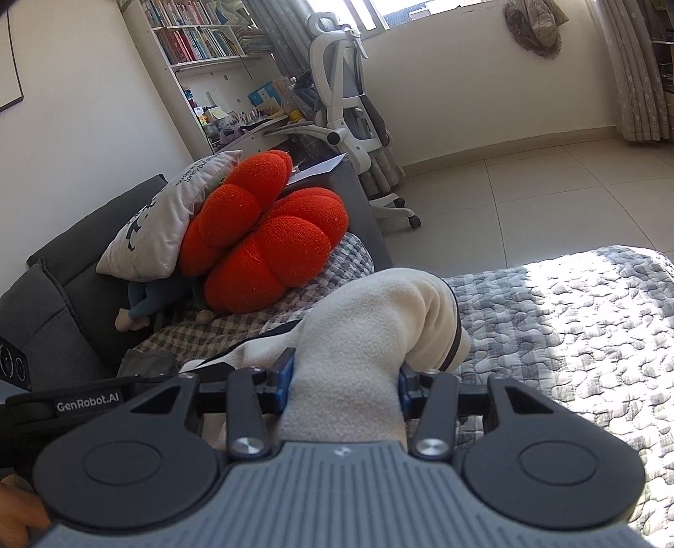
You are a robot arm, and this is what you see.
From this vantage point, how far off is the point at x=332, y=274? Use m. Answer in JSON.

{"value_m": 0.66}

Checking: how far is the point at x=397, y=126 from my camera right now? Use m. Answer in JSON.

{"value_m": 1.99}

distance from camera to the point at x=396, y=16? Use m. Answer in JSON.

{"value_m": 1.51}

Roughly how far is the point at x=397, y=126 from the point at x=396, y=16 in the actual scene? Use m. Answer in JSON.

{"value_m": 0.83}

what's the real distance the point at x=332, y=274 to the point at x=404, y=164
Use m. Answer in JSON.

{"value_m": 1.74}

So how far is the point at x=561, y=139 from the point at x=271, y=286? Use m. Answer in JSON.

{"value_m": 2.12}

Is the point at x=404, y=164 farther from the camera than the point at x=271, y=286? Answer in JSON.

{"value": true}

